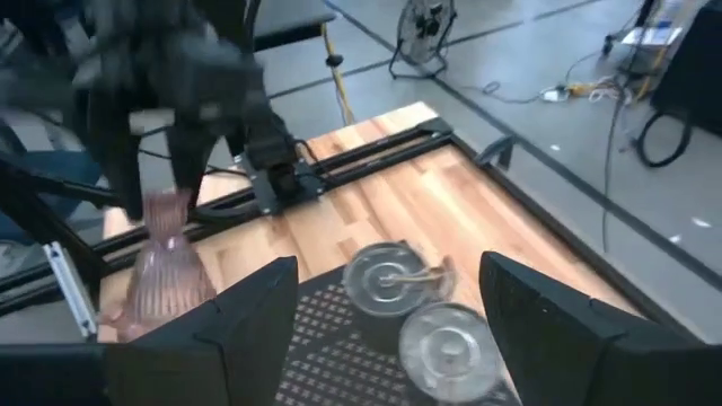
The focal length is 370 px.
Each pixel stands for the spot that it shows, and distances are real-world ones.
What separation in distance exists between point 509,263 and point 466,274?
1.662 ft

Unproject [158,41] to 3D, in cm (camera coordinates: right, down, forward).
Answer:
(-12.6, -10.4, 22.9)

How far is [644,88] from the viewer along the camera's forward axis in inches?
89.42

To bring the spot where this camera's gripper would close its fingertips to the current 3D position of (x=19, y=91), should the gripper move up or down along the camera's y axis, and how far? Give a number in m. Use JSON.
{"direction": "up", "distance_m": 0.076}

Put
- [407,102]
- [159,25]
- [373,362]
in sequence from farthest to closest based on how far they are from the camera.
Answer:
[407,102] > [373,362] > [159,25]

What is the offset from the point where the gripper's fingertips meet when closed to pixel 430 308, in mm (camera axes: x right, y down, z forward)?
(48, 66, 188)

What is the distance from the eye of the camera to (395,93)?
105.59 inches

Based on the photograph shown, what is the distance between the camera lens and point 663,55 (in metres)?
2.373

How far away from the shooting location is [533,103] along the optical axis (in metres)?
2.396

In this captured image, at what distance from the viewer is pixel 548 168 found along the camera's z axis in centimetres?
194.7

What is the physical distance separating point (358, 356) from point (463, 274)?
0.889 feet

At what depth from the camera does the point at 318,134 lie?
92.52 inches

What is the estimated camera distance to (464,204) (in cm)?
67.8

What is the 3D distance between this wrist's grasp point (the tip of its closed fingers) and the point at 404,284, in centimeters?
22.0

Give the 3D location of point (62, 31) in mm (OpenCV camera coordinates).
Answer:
(-2360, -1390, 2883)

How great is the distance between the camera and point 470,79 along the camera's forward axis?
2.713 meters

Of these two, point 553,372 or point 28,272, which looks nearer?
point 553,372

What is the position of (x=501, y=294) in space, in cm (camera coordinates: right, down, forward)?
(3.6, 2.3, 9.1)

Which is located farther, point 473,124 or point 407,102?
point 407,102

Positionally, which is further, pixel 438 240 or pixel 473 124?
pixel 473 124

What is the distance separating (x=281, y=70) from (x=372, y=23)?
3.882 ft

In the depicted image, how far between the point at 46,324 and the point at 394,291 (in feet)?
2.053

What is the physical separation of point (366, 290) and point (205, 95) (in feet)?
0.660

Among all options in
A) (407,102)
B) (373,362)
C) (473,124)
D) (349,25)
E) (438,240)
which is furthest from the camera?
(349,25)

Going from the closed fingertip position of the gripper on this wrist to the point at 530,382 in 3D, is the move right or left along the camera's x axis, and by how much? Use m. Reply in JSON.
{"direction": "right", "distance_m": 0.027}

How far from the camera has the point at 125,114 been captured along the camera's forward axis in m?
0.230

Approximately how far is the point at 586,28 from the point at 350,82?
207.8 centimetres
